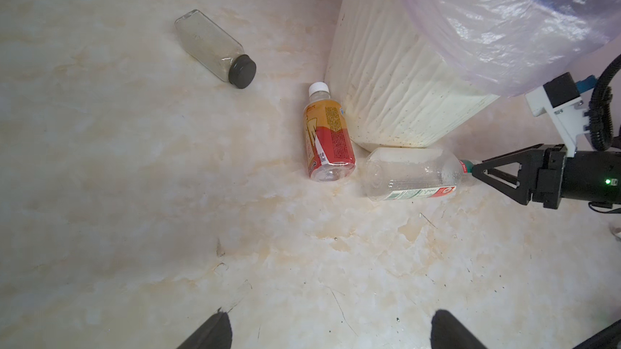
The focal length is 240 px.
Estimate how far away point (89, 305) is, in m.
0.23
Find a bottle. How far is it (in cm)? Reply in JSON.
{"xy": [209, 45], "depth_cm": 32.7}
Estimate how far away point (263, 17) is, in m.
0.42
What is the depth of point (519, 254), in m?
0.40
